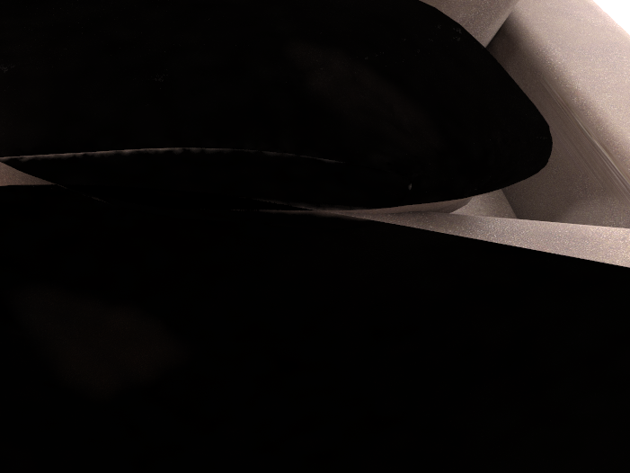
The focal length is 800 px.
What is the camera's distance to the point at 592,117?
1216 mm

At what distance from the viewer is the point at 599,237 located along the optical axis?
3.05 ft

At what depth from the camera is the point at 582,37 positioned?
1484 millimetres

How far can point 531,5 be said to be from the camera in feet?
5.20

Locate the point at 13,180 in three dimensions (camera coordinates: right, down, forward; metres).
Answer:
(-0.35, -0.07, 0.91)

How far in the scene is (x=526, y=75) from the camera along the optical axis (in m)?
1.41

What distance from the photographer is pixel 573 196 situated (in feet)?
3.99

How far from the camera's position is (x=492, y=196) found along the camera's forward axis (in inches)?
54.1

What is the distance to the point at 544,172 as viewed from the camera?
1.31 m

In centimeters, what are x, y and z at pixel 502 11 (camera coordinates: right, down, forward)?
(31, -37, 135)

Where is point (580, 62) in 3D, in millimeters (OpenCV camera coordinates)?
(444, -291, 1377)

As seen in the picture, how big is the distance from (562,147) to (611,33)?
0.39m

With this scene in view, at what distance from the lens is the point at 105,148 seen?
4.04ft
